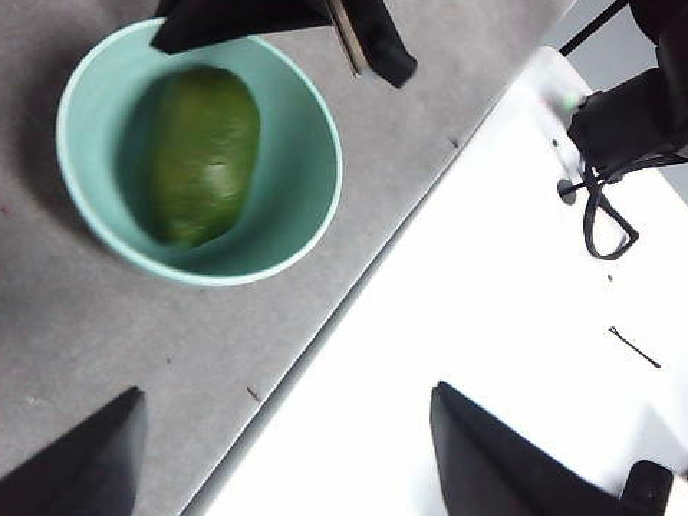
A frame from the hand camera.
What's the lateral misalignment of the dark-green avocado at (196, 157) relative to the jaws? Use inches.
Left 1.7 inches.
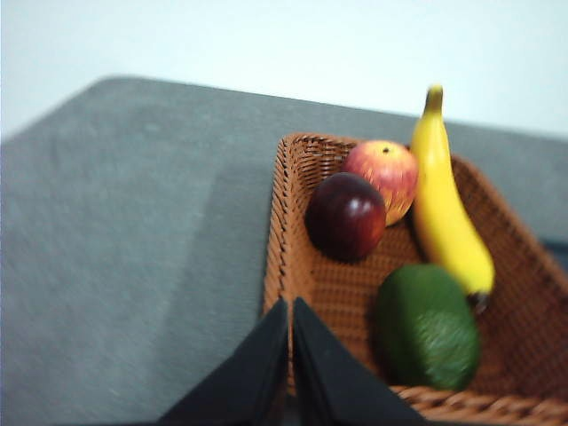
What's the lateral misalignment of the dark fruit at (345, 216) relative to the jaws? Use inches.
Right 1.6 inches.
